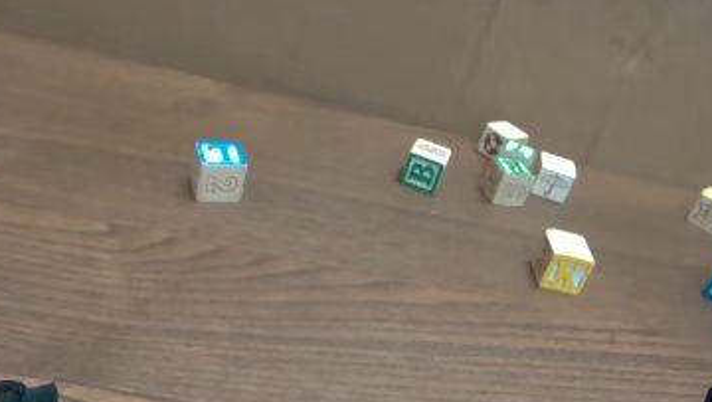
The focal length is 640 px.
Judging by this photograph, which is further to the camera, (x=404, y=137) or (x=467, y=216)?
(x=404, y=137)

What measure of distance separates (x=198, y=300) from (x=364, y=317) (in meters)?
0.09

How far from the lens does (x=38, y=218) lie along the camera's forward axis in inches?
14.68

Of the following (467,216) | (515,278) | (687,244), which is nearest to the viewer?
(515,278)

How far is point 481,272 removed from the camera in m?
0.44

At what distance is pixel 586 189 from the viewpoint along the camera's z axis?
0.60 m

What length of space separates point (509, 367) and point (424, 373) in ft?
0.18

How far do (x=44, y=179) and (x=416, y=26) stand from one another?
1.131ft

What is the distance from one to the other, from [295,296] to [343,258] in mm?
53

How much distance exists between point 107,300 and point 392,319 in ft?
0.52

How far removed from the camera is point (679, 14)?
583 mm

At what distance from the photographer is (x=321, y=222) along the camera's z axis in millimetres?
443

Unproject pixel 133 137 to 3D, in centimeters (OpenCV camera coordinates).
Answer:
(-16.5, -4.7, 47.6)

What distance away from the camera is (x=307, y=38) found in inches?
23.42

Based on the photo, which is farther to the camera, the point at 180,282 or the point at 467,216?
the point at 467,216

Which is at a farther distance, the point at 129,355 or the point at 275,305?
the point at 275,305

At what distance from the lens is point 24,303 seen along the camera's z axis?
0.32 m

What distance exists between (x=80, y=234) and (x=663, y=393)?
0.35 meters

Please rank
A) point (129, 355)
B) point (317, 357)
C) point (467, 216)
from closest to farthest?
1. point (129, 355)
2. point (317, 357)
3. point (467, 216)

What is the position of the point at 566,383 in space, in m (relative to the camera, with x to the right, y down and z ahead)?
(0.120, 0.104, 0.366)

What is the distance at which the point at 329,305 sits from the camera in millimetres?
372

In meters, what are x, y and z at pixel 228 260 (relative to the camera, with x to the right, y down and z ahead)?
(-0.076, 0.035, 0.384)

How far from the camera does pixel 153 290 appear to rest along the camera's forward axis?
347 mm
